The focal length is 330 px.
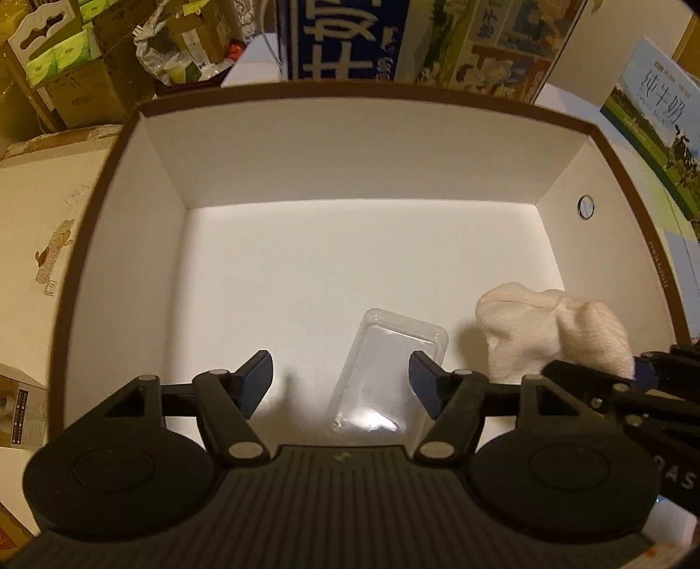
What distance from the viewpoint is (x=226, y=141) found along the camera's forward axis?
0.642 ft

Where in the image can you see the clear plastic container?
(387, 381)

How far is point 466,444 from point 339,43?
0.851 feet

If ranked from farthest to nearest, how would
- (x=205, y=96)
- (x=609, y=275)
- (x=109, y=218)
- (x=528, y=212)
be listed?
(x=528, y=212)
(x=609, y=275)
(x=205, y=96)
(x=109, y=218)

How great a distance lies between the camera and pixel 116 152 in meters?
0.14

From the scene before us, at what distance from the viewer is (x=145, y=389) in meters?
0.08

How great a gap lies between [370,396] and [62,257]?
730mm

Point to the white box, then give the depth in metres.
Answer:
[367, 145], 0.213 metres

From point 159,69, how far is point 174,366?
0.88 meters

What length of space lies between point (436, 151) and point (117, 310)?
0.760 ft

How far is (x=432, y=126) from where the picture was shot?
0.20 metres

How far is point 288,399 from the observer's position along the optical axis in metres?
0.20

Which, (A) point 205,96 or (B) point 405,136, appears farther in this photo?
(B) point 405,136

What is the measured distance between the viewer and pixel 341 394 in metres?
0.21

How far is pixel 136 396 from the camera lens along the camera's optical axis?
0.08 metres

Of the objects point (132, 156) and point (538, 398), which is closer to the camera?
point (538, 398)

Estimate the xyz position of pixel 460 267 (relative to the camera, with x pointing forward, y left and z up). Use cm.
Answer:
(25.1, -9.4, 0.8)

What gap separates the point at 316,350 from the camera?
0.715 feet

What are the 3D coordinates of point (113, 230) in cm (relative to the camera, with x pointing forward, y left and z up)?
(14.3, 12.3, 2.5)
